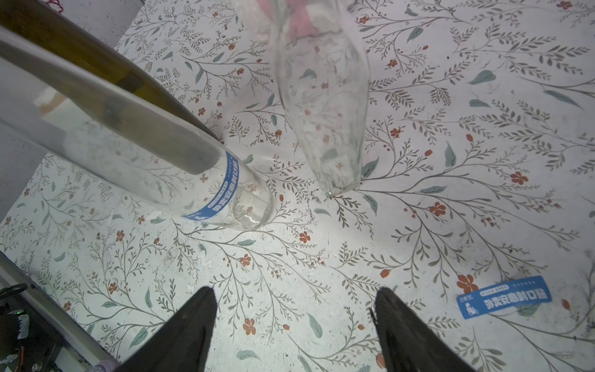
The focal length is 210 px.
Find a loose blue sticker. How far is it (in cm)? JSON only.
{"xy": [504, 301], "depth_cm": 20.8}
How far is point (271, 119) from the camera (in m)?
0.357
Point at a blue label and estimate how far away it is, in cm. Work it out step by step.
Pixel: (222, 188)
Opposite edges: (199, 220), (237, 162)
Span in pixels = √((237 - 199)² + (220 - 162)²) = 69 px
Real span ≈ 6.3 cm
Distance from the camera = focal length · real span / span in pixels = 210 · 6.3 / 69 = 19.2 cm
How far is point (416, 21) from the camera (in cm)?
34.1
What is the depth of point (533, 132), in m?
0.247
